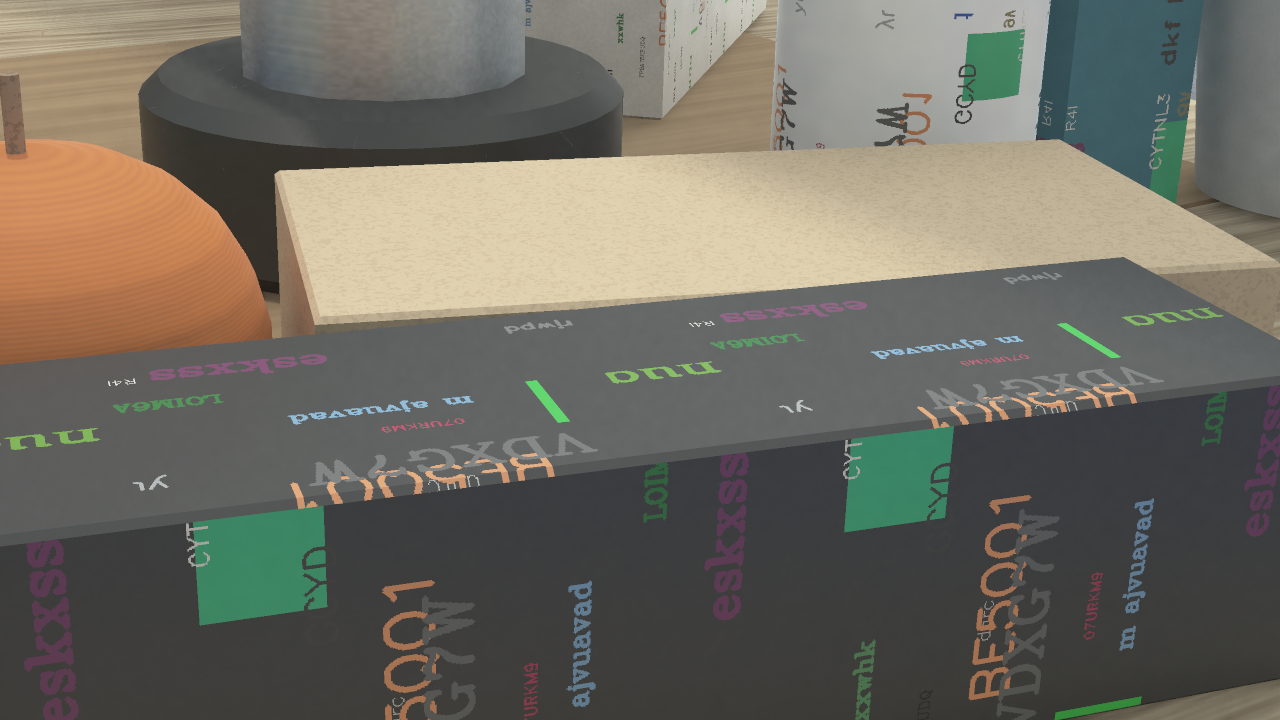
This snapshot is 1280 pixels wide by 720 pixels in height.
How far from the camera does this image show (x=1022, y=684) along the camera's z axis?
22.0cm

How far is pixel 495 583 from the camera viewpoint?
190mm

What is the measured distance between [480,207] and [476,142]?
0.067m

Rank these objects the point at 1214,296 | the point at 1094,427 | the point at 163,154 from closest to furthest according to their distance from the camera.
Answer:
1. the point at 1094,427
2. the point at 1214,296
3. the point at 163,154

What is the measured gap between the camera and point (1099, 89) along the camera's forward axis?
402 mm

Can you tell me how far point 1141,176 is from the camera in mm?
417

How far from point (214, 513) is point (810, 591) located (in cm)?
6.6

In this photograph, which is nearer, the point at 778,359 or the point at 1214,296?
the point at 778,359

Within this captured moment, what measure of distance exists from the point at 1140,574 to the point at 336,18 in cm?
19.8

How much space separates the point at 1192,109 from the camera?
1.734 feet

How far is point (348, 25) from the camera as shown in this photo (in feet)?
1.158

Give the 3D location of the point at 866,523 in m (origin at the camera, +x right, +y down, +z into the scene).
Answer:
(0.025, 0.018, 0.204)

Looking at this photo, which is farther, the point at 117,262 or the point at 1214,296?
the point at 1214,296

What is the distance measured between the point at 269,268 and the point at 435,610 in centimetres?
17.5

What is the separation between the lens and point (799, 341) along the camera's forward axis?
22.4 cm

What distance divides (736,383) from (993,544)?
34mm

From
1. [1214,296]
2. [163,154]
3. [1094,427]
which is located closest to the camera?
[1094,427]

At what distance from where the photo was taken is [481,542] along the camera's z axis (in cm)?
18.8

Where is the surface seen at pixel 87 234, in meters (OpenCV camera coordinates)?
(-0.067, -0.015, 0.226)

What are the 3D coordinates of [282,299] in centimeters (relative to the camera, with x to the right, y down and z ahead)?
(-5.8, -1.0, 29.9)

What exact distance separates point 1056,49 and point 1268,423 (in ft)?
0.639

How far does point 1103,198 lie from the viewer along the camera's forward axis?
0.970 ft
